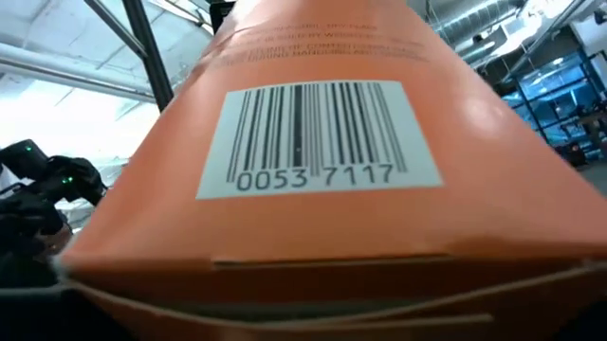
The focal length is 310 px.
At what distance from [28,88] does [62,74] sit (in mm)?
381

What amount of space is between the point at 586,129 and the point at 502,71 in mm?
1288

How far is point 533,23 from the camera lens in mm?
4123

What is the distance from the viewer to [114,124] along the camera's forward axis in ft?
11.461

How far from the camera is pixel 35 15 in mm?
2112

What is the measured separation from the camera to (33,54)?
7.312 feet

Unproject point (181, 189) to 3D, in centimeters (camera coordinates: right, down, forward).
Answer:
(-2.3, 0.3, 5.9)

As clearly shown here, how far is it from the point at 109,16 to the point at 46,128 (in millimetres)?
3243

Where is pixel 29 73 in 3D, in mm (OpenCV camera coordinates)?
(-2004, -738, 2243)

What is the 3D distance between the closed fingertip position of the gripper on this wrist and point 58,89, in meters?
3.448

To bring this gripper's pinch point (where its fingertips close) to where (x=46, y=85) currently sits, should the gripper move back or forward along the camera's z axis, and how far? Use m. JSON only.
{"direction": "forward", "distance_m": 2.487}

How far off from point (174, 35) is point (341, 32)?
10.485 ft

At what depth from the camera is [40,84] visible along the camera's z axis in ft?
8.427

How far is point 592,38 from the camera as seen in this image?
13.282 ft

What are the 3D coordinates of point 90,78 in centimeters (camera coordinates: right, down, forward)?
(-185.1, -83.6, 267.1)

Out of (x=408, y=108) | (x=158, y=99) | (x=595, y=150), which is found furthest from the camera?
(x=595, y=150)

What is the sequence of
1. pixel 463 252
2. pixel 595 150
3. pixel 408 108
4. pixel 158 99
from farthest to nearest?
pixel 595 150 > pixel 158 99 > pixel 408 108 > pixel 463 252

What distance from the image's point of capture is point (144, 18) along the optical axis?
68.5cm

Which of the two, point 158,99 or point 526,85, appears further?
point 526,85

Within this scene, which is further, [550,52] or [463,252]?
[550,52]

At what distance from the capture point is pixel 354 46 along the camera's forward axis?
8.6 centimetres

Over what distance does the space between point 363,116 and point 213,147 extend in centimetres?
3.3

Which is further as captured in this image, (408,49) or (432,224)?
(408,49)

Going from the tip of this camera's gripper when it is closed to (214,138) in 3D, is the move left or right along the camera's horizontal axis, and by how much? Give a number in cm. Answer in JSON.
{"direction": "left", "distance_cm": 2.9}

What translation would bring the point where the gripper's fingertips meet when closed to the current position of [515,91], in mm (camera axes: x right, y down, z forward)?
(3056, -1182, 4212)

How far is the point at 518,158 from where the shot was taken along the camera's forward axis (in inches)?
2.41

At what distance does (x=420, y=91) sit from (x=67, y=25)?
3.025m
